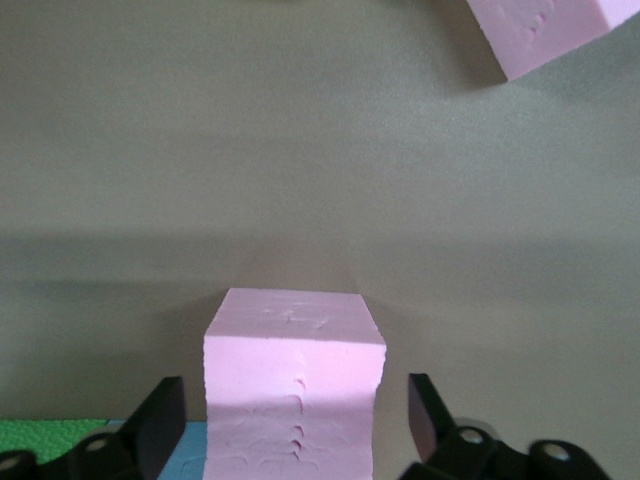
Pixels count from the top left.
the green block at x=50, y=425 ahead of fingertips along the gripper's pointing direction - 2.4 cm
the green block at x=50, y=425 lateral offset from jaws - left 12.4 cm
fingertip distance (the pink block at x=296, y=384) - 3.8 cm
